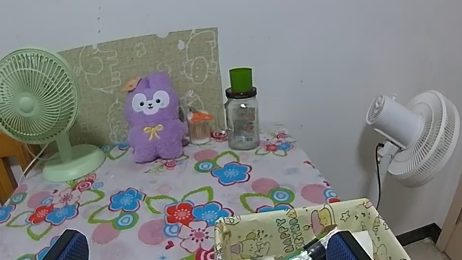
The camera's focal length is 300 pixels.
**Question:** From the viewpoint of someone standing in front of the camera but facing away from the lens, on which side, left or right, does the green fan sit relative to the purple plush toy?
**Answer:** left

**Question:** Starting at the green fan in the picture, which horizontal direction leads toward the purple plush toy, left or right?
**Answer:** right

